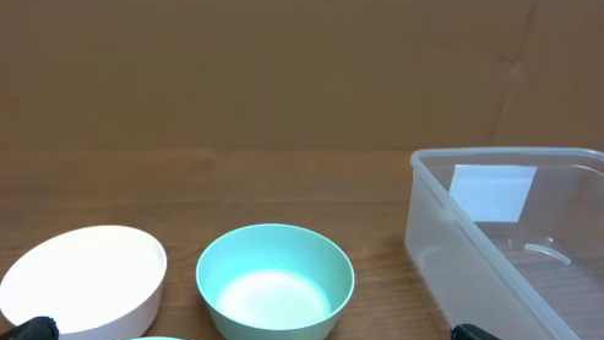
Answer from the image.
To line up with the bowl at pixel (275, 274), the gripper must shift right.
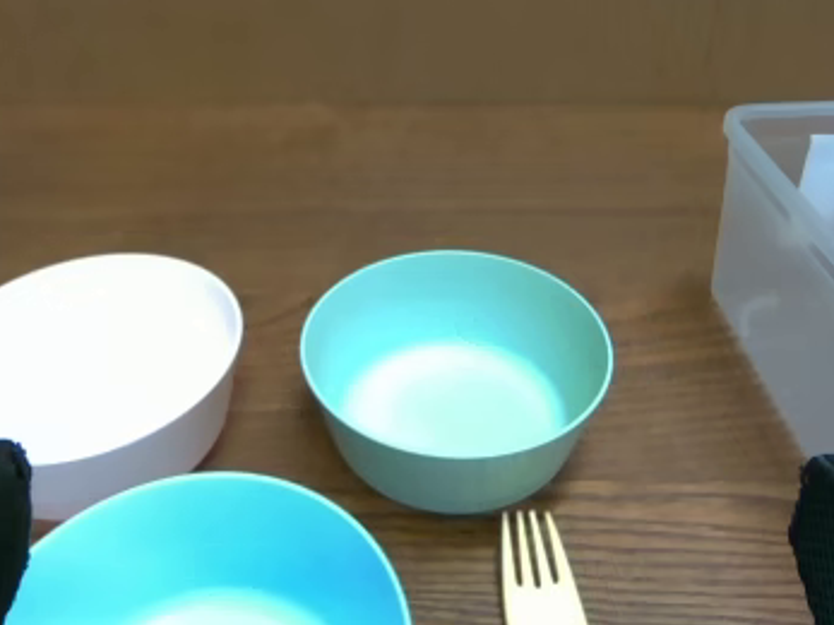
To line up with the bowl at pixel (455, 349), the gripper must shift right.
